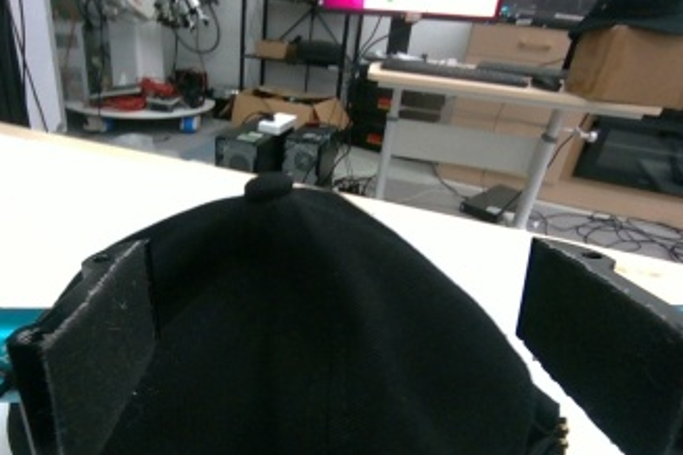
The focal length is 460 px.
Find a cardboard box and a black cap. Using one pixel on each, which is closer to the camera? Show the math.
Cardboard box: pixel (636, 65), depth: about 117.9 cm
Black cap: pixel (335, 385), depth: about 11.5 cm
Comparison: 11.5 < 117.9
Closer: black cap
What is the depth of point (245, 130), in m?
1.746
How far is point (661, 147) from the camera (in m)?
2.164
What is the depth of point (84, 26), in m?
2.899
